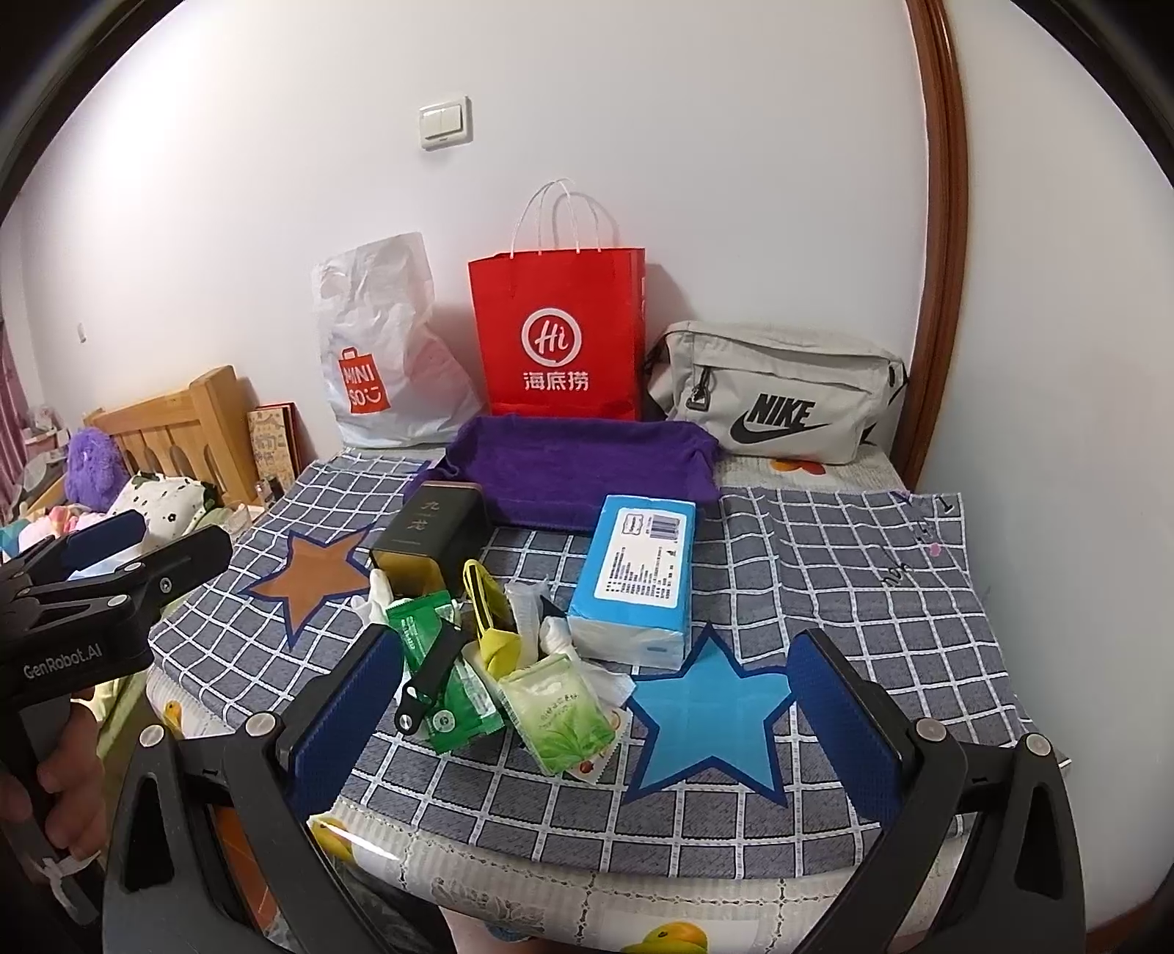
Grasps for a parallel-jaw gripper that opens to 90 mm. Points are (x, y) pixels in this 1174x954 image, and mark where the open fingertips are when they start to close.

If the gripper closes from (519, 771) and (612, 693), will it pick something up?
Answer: Yes

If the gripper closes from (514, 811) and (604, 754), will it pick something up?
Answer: No

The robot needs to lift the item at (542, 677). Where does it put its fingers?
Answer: [[509, 748], [610, 693]]

